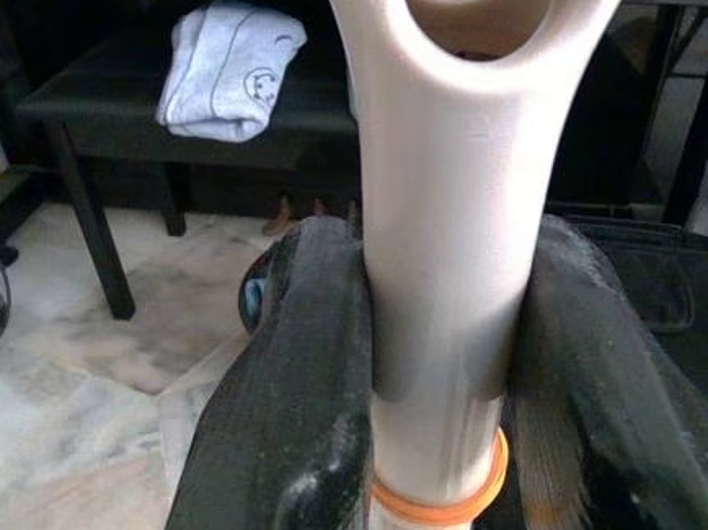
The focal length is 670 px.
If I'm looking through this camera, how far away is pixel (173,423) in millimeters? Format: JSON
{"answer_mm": 1060}
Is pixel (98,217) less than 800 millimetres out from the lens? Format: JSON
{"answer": false}
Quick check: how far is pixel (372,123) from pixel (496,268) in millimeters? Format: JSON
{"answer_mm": 22}
